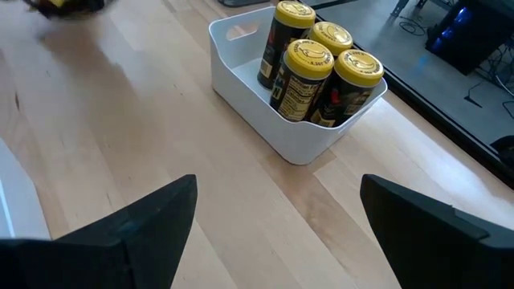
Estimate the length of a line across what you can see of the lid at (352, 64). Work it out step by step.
Actual span ~ 4.7 cm
Edge pixels: (337, 57), (380, 77)
Apparent span = sqrt((380 - 337)**2 + (77 - 57)**2) = 47 px
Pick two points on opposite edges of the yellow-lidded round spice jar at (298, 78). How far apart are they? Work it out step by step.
Actual span ~ 4.4 cm
Edge pixels: (280, 67), (317, 90)
Apparent span = sqrt((317 - 280)**2 + (90 - 67)**2) = 44 px
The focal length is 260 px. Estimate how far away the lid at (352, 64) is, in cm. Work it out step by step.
Depth = focal length * actual span / apparent span = 260 * 4.7 / 47 = 26.0 cm
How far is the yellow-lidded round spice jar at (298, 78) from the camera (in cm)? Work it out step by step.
Depth = focal length * actual span / apparent span = 260 * 4.4 / 44 = 26.0 cm
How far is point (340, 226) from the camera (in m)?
0.276
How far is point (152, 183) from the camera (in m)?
0.262
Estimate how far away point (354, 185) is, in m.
0.311
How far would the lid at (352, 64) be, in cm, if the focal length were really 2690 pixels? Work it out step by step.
Depth = focal length * actual span / apparent span = 2690 * 4.7 / 47 = 269.0 cm
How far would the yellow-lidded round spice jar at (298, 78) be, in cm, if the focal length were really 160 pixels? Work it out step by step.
Depth = focal length * actual span / apparent span = 160 * 4.4 / 44 = 16.0 cm
